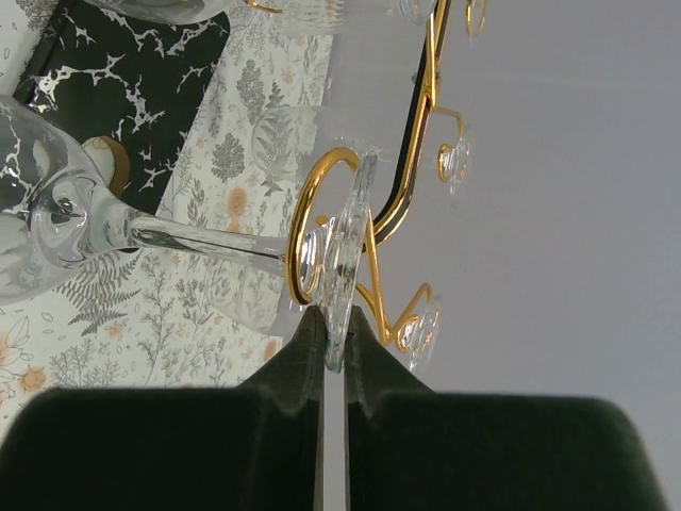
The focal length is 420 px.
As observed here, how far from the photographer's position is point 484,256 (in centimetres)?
62.8

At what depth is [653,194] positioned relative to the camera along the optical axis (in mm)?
537

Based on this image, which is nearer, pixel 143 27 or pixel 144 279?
pixel 143 27

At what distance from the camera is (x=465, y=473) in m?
0.030

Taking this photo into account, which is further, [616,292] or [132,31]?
[616,292]

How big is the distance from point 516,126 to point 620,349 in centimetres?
34.2

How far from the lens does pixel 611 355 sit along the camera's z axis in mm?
571

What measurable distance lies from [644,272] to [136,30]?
0.641 meters

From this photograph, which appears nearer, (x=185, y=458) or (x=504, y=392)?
(x=185, y=458)

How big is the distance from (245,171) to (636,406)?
616 mm

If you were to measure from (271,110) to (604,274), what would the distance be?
506mm

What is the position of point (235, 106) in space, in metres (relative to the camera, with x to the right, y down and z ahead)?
(-0.127, -0.184, 0.501)

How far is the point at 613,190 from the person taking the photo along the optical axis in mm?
555

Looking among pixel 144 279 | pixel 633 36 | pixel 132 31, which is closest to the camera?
pixel 132 31

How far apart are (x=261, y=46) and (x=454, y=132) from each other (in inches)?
11.87

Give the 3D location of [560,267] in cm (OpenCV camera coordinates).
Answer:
(31.1, 1.1, 58.9)

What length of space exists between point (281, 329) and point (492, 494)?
0.721 metres

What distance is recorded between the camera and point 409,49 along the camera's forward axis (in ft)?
2.101

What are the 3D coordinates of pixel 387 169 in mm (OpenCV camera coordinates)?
(75, -145, 671)

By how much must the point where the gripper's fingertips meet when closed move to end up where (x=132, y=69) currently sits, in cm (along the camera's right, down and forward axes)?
(-17.3, -17.8, 19.7)

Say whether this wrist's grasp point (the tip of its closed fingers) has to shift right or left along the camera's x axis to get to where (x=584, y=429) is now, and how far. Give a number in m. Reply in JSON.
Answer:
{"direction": "right", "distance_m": 0.020}

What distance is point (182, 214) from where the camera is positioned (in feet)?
1.518

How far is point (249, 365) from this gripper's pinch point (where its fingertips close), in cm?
56.2

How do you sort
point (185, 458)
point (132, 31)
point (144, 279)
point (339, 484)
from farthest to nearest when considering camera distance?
point (339, 484)
point (144, 279)
point (132, 31)
point (185, 458)

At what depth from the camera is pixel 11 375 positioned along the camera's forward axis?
13.15 inches

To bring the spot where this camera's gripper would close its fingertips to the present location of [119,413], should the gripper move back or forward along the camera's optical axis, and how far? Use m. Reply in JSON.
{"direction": "back", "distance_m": 0.116}

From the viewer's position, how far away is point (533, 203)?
23.43 inches
